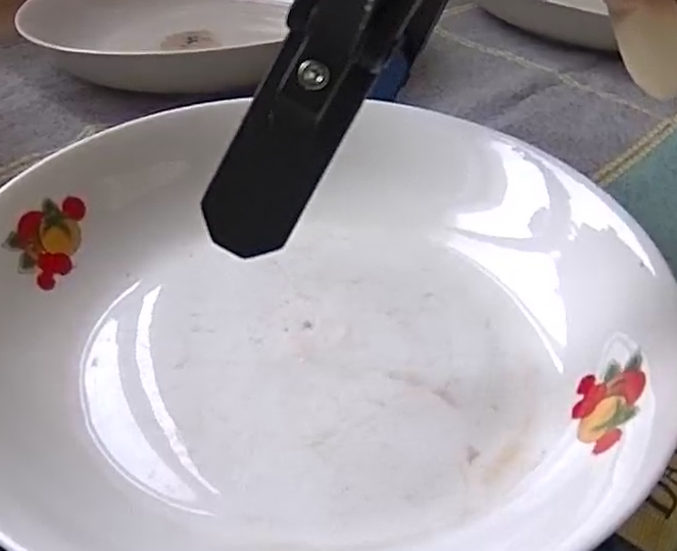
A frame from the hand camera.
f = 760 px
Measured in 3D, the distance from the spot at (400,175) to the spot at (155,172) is 7.4 cm.
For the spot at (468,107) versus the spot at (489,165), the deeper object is the spot at (468,107).
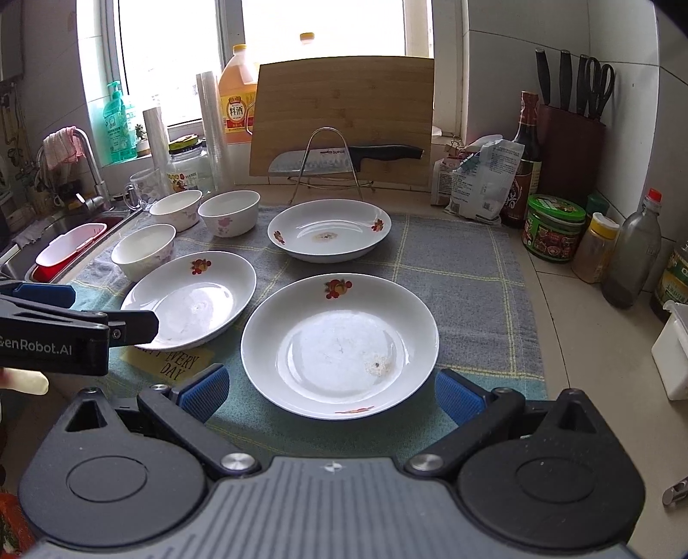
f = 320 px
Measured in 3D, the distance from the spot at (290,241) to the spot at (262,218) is 12.3 cm.
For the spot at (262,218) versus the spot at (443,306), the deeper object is the spot at (262,218).
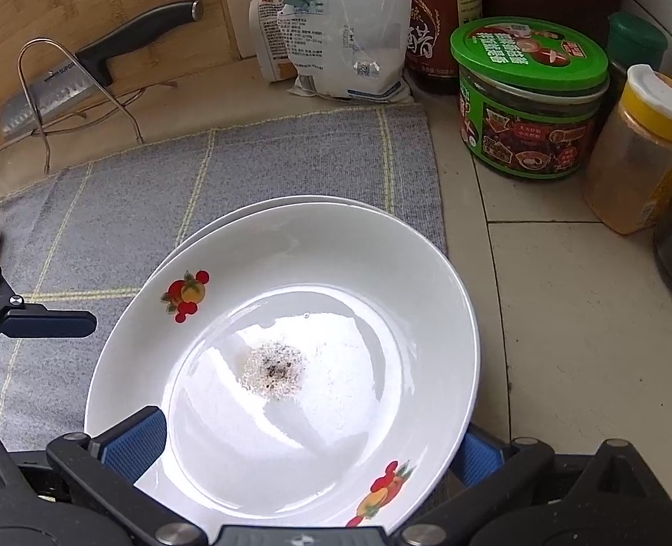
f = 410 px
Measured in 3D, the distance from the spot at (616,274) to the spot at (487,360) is 10.3 cm.
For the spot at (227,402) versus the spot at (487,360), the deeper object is the spot at (487,360).
